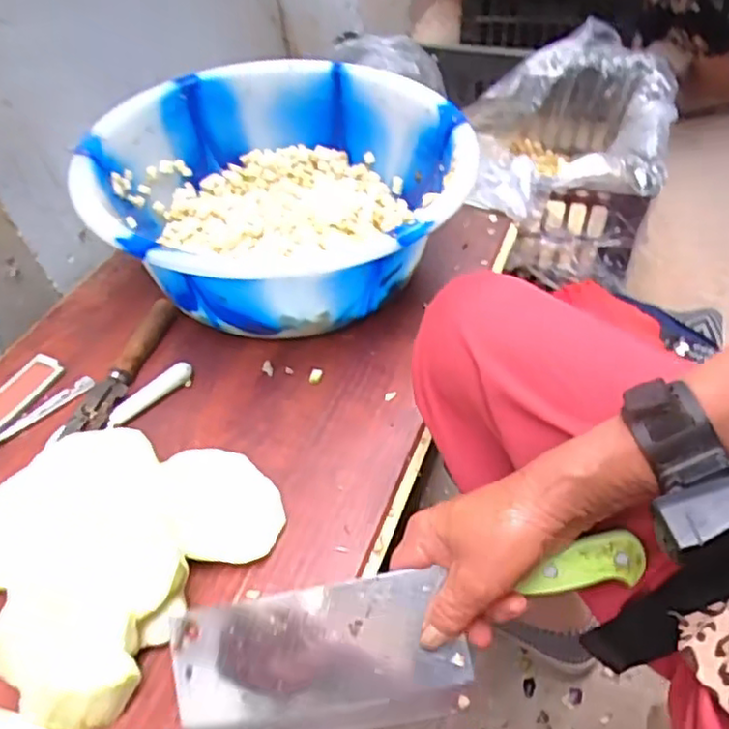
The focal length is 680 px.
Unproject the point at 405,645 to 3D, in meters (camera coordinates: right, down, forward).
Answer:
(0.024, 0.167, 0.403)

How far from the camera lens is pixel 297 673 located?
40.4 cm

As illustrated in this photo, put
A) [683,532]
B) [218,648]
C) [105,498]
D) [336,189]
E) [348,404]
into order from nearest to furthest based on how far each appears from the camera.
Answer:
1. [683,532]
2. [218,648]
3. [105,498]
4. [348,404]
5. [336,189]

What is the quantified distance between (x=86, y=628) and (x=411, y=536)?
21.6 cm

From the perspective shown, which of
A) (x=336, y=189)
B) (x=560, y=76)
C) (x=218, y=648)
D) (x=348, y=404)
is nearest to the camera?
(x=218, y=648)

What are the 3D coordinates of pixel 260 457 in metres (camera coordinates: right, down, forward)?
(-0.084, 0.075, 0.546)

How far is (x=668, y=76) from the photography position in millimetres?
948

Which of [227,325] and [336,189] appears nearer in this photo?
[227,325]

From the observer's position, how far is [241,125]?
800 millimetres

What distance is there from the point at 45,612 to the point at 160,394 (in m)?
0.21

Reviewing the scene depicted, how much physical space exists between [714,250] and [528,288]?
83.3cm

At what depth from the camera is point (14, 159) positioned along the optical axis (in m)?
0.67

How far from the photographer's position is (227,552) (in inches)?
18.85

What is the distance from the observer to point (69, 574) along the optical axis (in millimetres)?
457

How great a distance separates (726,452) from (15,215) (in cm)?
65.7

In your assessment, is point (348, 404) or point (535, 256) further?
point (535, 256)

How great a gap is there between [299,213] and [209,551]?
379 millimetres

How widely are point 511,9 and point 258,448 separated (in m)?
1.13

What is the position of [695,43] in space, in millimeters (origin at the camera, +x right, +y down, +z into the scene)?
(605, -588, 1242)

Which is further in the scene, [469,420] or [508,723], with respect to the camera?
[508,723]

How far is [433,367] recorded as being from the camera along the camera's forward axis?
0.45m

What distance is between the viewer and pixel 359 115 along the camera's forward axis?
77.9cm

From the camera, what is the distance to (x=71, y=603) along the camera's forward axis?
0.44 meters
